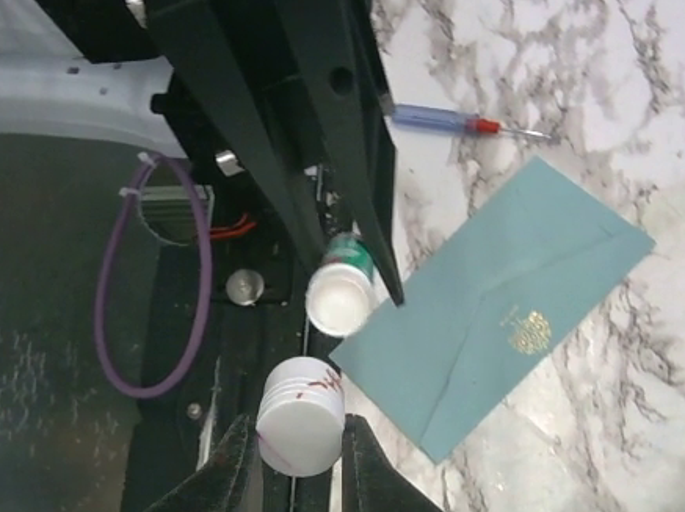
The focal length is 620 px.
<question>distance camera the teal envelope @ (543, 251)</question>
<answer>44.4 centimeters</answer>
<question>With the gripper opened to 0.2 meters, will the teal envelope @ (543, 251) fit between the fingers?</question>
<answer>yep</answer>
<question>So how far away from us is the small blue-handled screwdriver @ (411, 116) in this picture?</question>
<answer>48.5 centimeters</answer>
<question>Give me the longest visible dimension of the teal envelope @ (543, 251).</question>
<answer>22.0 centimeters</answer>
